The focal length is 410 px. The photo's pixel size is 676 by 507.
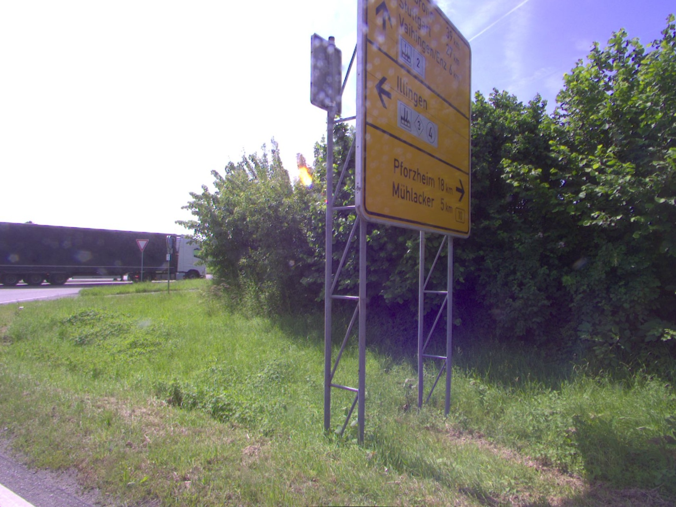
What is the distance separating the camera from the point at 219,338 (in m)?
9.18

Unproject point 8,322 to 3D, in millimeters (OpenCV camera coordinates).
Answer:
(-9744, 1952, 12606)

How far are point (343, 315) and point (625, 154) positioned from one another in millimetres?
6498

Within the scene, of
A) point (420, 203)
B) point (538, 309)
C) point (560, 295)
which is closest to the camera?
point (420, 203)

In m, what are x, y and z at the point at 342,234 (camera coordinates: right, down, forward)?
(0.09, -0.37, 8.34)

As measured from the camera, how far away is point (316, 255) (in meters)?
9.45

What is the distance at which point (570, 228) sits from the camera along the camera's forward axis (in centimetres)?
712

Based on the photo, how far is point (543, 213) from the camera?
708 cm

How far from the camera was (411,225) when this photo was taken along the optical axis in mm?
4291

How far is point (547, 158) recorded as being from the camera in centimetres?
739

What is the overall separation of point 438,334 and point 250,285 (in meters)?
7.06

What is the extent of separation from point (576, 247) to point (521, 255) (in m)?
0.87

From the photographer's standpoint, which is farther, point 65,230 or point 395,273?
point 65,230

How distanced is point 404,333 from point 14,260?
29.8 metres

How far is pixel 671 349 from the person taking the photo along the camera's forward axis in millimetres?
5915

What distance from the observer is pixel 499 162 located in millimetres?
8007

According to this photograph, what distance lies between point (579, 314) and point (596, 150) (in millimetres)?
2708

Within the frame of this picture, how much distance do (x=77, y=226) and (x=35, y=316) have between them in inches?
823

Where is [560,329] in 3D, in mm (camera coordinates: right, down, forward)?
(3891, 1277, 7103)

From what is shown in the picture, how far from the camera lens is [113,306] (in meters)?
14.4

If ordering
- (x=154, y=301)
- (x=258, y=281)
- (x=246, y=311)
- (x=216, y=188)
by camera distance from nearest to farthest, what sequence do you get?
(x=246, y=311), (x=258, y=281), (x=216, y=188), (x=154, y=301)

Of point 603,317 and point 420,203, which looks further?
point 603,317

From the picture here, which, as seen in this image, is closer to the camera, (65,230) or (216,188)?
(216,188)
